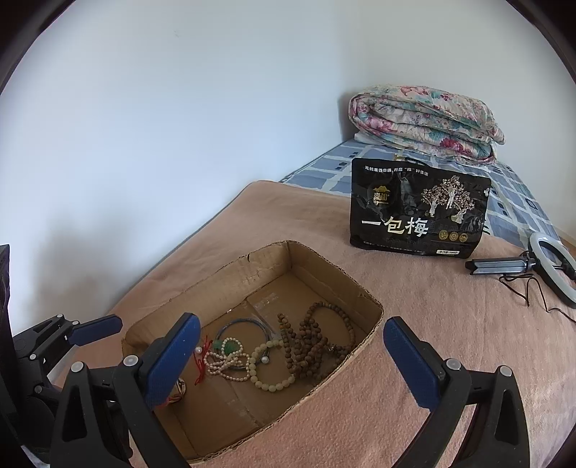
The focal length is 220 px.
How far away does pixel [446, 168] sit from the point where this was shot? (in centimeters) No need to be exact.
67 centimeters

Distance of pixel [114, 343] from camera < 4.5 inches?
no

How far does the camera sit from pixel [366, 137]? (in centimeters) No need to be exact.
89 centimeters

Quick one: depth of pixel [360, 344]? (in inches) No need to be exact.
7 inches

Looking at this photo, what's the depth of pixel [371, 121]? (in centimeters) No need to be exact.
82 centimeters

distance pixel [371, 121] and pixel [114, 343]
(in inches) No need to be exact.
44 inches

